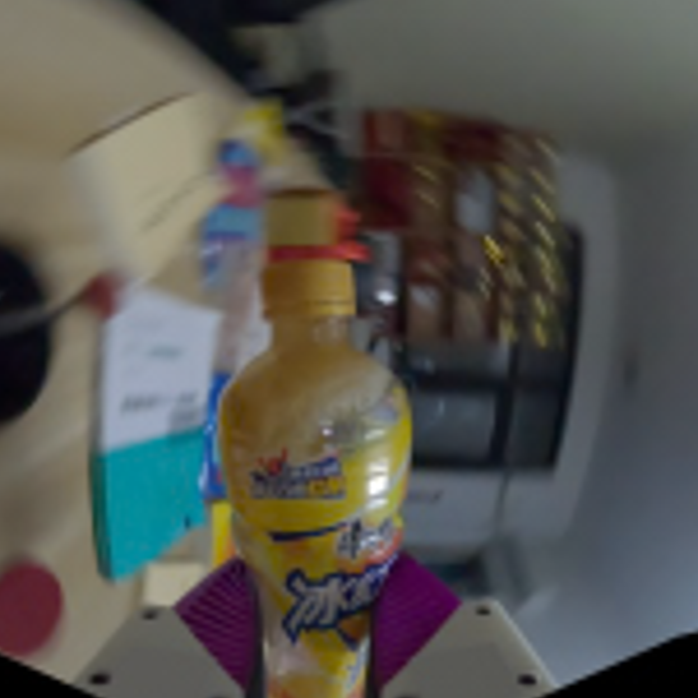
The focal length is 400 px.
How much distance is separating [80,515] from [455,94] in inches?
117.04

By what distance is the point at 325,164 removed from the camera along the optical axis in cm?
236.4

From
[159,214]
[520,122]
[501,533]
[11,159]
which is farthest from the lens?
[501,533]

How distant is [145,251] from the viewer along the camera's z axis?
0.324 m

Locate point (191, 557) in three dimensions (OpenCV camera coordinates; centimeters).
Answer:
(-19.8, 26.3, 43.9)

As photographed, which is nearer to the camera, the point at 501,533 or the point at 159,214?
the point at 159,214

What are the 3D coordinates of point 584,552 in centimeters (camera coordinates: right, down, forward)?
(243.7, 195.6, 316.6)

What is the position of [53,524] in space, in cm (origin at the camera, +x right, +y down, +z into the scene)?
(-22.2, 12.8, 22.1)

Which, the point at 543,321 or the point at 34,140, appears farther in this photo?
the point at 543,321

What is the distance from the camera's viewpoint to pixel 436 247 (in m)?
3.029

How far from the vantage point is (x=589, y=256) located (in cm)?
305.2

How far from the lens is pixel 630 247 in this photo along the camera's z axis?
2.821m

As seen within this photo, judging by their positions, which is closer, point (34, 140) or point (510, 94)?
point (34, 140)

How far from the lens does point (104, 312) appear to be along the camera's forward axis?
0.565ft

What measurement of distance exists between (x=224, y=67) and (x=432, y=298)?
2.397m

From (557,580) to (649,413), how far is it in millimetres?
1718

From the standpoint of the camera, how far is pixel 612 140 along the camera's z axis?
231.3 centimetres

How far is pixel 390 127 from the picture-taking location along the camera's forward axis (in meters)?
2.826

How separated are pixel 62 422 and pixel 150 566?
193 millimetres

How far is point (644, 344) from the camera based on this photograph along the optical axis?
269.2 cm

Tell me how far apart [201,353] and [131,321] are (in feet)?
0.464

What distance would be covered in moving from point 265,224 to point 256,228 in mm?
24

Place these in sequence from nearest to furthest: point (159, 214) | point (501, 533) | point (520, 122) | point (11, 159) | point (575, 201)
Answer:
point (11, 159), point (159, 214), point (520, 122), point (575, 201), point (501, 533)
